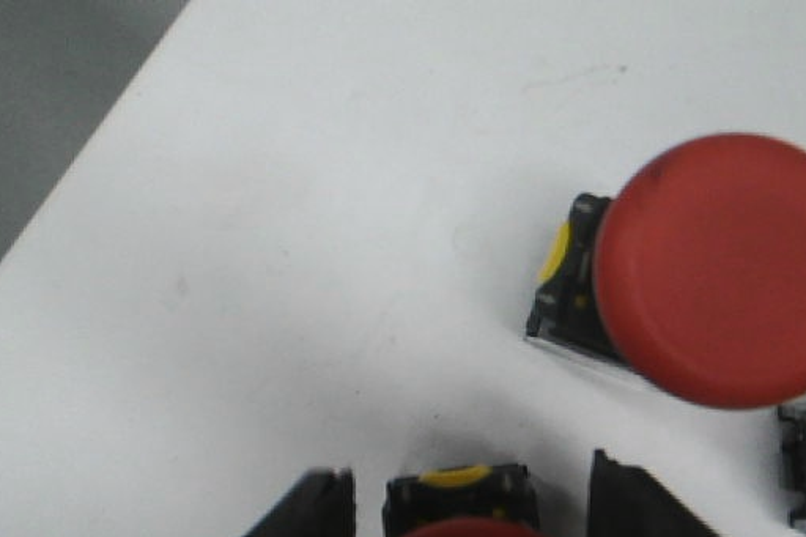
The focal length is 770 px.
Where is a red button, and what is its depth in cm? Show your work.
Location: (735, 255)
Opposite edges: (734, 134), (734, 407)
Apparent size = 407 - 134 = 273 px
Physical size ≈ 3.7 cm
Distance = focal length * physical size / apparent size = 770 * 3.7 / 273 = 10.4 cm
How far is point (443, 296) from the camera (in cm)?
17.8
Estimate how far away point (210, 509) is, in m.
0.174
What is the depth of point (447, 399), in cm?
17.7
